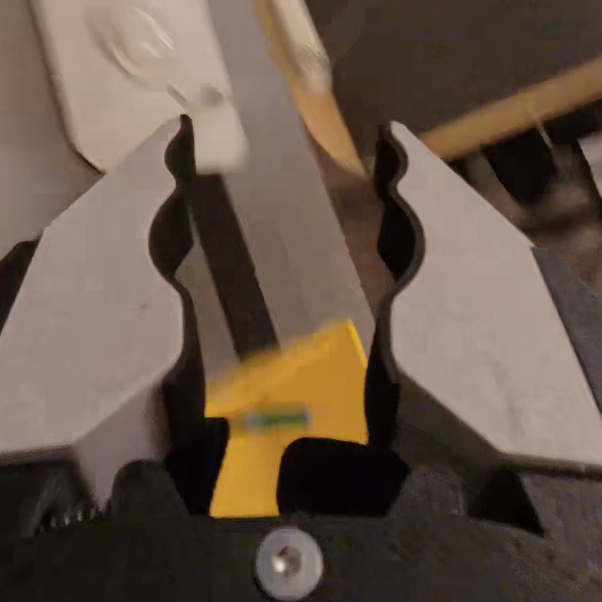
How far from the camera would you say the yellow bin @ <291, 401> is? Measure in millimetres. 445 mm.
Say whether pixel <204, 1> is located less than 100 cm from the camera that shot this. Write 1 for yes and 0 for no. 1
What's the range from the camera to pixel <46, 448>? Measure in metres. 0.067 m.
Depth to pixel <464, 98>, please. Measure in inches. 12.7 in.
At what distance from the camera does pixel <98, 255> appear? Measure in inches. 3.5 in.
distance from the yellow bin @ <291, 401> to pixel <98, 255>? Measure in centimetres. 36.5 cm.
